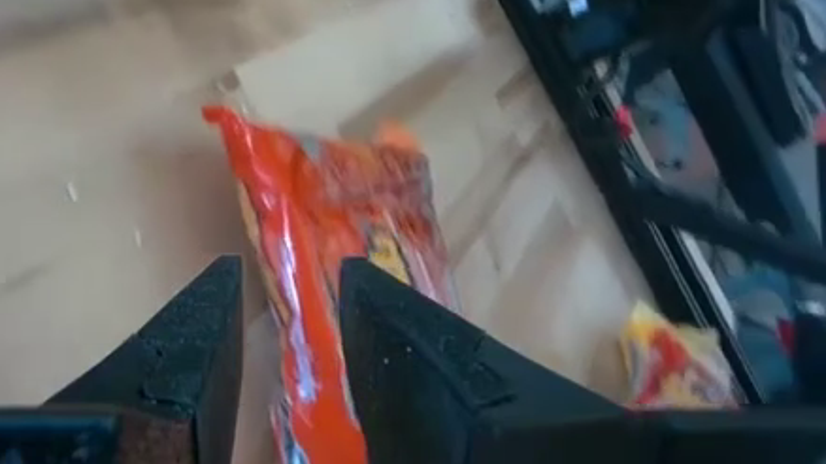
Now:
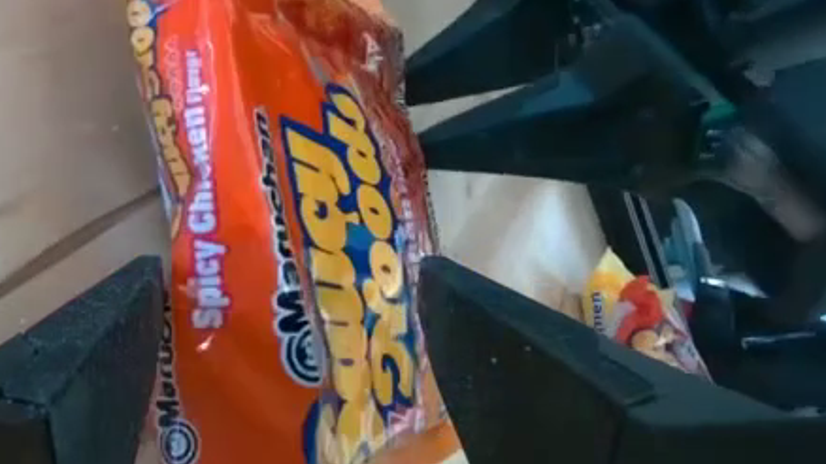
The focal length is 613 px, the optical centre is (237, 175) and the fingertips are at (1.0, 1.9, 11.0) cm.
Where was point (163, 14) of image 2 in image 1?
[263, 219]
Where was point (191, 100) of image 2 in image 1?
[285, 271]
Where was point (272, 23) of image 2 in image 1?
[327, 206]
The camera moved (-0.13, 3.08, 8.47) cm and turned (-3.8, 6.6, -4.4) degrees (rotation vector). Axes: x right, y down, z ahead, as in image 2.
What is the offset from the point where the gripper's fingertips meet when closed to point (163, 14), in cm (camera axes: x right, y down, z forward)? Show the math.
Same point in image 1: (263, 219)
Lens distortion: small
Without the rotation = (263, 219) rotated by (3.8, -6.6, 4.4) degrees = (190, 177)
Disparity in y = 177 - 14 = 163 px
Pixels from centre = 177 - 175 = 2 px
Depth = (focal length · move down - pixels from centre · move ahead) / disparity = (613 · 3.08 - 2 · 8.47) / 163 = (1888.04 - 16.94) / 163 = 1871.1 / 163 = 11.5 cm
Right of the camera = (x - centre x) · depth / focal length = (163 - 237) · 11.5 / 613 = -1.4 cm
Down from the camera = (y - centre y) · depth / focal length = (14 - 175) · 11.5 / 613 = -3.0 cm
From the fingertips = (right, down, depth) - fingertips = (-1.4, -3.0, 11.5) - (1.0, 1.9, 11.0) = (-2.4, -4.9, 0.5) cm
Is that point where the fingertips would close? no
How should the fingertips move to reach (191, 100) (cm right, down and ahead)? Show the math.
Same point in image 1: (285, 271)
Lens distortion: small
Without the rotation = (285, 271) rotated by (3.8, -6.6, 4.4) degrees = (208, 230)
Disparity in y = 230 - 100 = 130 px
Pixels from centre = 230 - 175 = 55 px
Depth = (focal length · move down - pixels from centre · move ahead) / disparity = (613 · 3.08 - 55 · 8.47) / 130 = (1888.04 - 465.85) / 130 = 1422.19 / 130 = 10.9 cm
Right of the camera = (x - centre x) · depth / focal length = (191 - 237) · 10.9 / 613 = -0.8 cm
Down from the camera = (y - centre y) · depth / focal length = (100 - 175) · 10.9 / 613 = -1.3 cm
From the fingertips = (right, down, depth) - fingertips = (-0.8, -1.3, 10.9) - (1.0, 1.9, 11.0) = (-1.8, -3.2, -0.1) cm
Is that point where the fingertips would close? no
